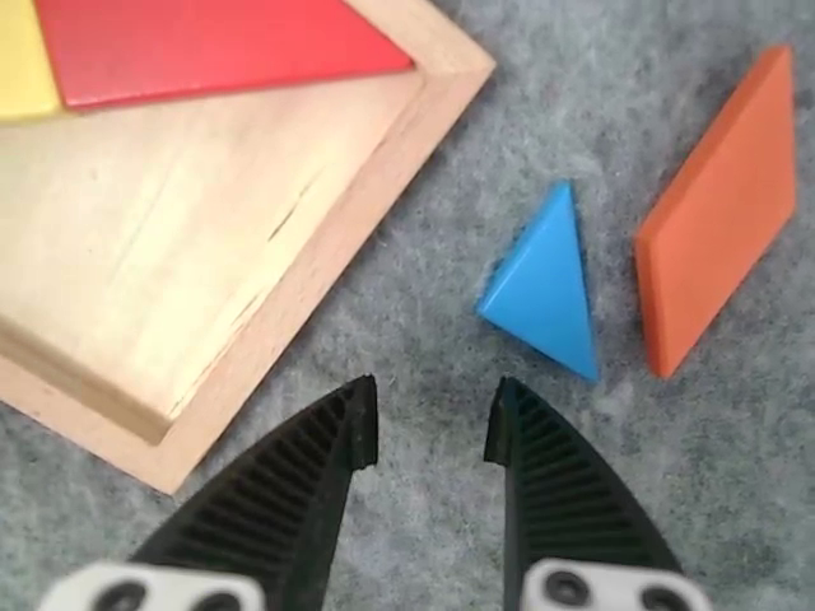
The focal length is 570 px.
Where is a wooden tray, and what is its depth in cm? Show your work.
Location: (176, 236)
Opposite edges: (98, 113), (330, 287)
Size in pixels = √((330 − 98)² + (287 − 113)²) = 290 px
Physical size ≈ 5.9 cm
Distance from the camera = focal length × physical size ÷ size in pixels = 570 × 5.9 ÷ 290 = 11.6 cm
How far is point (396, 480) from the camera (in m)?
0.147
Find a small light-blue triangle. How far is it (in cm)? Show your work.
Location: (536, 299)
Opposite edges: (483, 295), (584, 280)
Size in pixels = √((584 − 483)² + (295 − 280)²) = 102 px
Physical size ≈ 2.3 cm
Distance from the camera = focal length × physical size ÷ size in pixels = 570 × 2.3 ÷ 102 = 12.9 cm
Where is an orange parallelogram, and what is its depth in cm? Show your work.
Location: (729, 203)
Opposite edges: (675, 177), (769, 244)
Size in pixels = √((769 − 675)² + (244 − 177)²) = 115 px
Physical size ≈ 2.6 cm
Distance from the camera = focal length × physical size ÷ size in pixels = 570 × 2.6 ÷ 115 = 12.9 cm
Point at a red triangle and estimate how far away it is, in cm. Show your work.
Location: (120, 51)
Opposite edges: (50, 54), (405, 54)
Size in pixels = 405 − 50 = 355 px
Physical size ≈ 6.8 cm
Distance from the camera = focal length × physical size ÷ size in pixels = 570 × 6.8 ÷ 355 = 10.9 cm
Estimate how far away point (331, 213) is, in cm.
12.3
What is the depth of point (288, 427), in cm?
10.6
